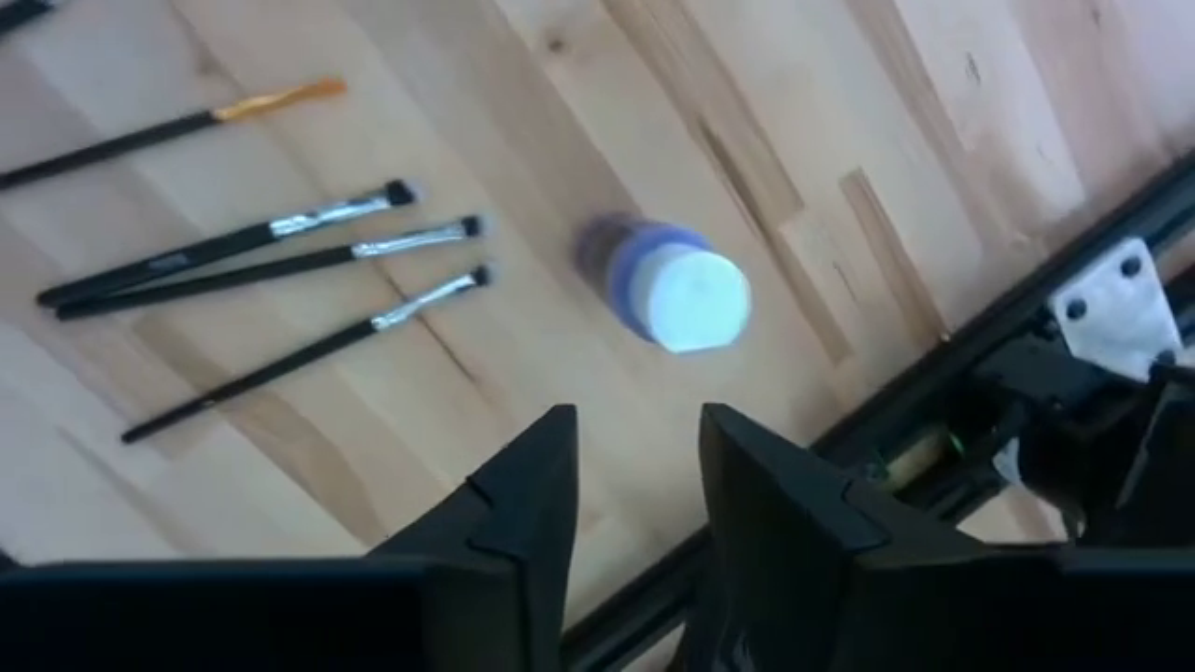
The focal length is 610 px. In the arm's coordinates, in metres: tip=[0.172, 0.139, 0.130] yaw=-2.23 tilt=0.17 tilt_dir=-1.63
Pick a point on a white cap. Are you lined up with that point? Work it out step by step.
White cap: at (673, 295)
Going straight down, the gripper lands at: (572, 284)
Error right in the picture ≈ 0.015 m
Error up in the picture ≈ 0.015 m
Picture right, in the arm's axes = (cos(yaw), sin(yaw)) = (cos(-2.23), sin(-2.23)) = (-0.612, -0.790)
Picture up, in the arm's axes = (-sin(yaw), cos(yaw)) = (0.790, -0.612)
Move = error right × picture right + error up × picture up = 0.015 × (-0.612, -0.790) + 0.015 × (0.790, -0.612) = (0.003, -0.021) m
Goal = tip + move = (0.172, 0.139) + (0.003, -0.021) = (0.175, 0.118) m
Length of the move = √(0.003² + (-0.021)²) = 0.021 m
Lined up (within 0.02 m)? 0.021 ≥ 0.02, so no
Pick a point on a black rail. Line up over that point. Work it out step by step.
Black rail: at (971, 404)
Going straight down, the gripper lands at: (572, 284)
Error right in the picture ≈ 0.171 m
Error up in the picture ≈ -0.052 m
Picture right, in the arm's axes = (cos(yaw), sin(yaw)) = (cos(-2.23), sin(-2.23)) = (-0.612, -0.790)
Picture up, in the arm's axes = (-sin(yaw), cos(yaw)) = (0.790, -0.612)
Move = error right × picture right + error up × picture up = 0.171 × (-0.612, -0.790) + (-0.052) × (0.790, -0.612) = (-0.146, -0.103) m
Goal = tip + move = (0.172, 0.139) + (-0.146, -0.103) = (0.026, 0.036) m
Length of the move = √((-0.146)² + (-0.103)²) = 0.179 m
Lined up already (within 0.02 m)? 0.179 ≥ 0.02, so no
